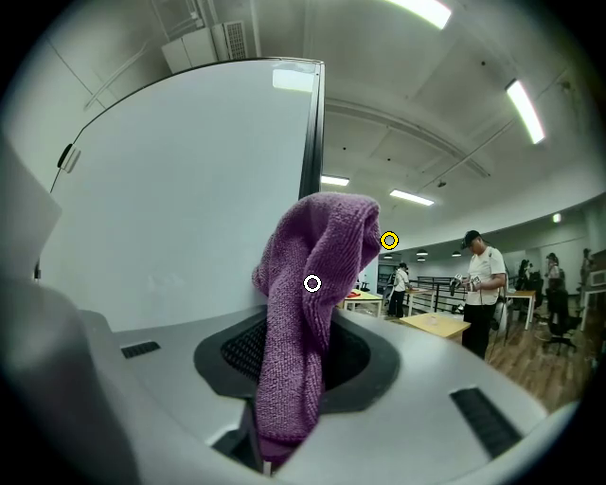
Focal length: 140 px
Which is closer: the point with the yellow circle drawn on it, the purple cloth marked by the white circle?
The purple cloth marked by the white circle is closer to the camera.
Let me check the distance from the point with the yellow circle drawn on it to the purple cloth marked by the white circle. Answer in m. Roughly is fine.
My estimate is 5.53 m.
